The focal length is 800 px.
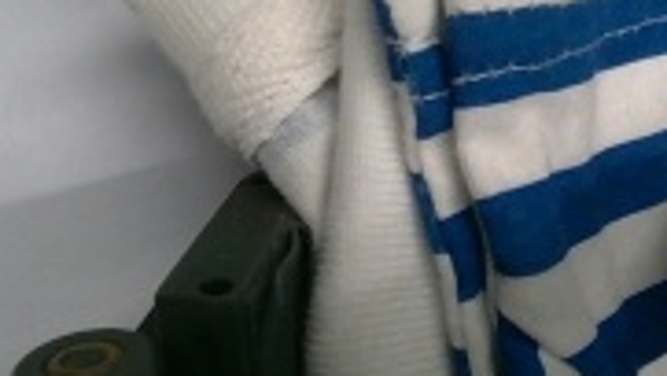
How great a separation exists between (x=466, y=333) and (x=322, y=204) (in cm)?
2.0

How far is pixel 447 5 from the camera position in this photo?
0.248 ft

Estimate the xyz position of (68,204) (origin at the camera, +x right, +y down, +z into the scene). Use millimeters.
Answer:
(-30, 2, 99)

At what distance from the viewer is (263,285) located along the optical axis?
6.8 cm

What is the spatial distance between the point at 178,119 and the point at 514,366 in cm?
5.3

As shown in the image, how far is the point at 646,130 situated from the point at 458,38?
38 mm

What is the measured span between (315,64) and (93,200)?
3.4cm

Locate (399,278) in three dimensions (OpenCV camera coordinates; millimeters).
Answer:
(7, 9, 80)

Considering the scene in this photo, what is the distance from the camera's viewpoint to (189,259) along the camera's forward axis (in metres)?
0.071

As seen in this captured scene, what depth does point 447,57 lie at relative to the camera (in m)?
0.078

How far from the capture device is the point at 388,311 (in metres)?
0.080

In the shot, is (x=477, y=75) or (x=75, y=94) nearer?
(x=477, y=75)

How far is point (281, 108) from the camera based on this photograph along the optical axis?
0.084 m

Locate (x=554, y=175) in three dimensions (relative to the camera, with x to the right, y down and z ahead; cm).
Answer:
(2.5, -0.1, 8.6)

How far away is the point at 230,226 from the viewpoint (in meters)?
0.077

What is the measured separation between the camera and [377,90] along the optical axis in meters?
0.080

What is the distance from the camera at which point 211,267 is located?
0.070 metres
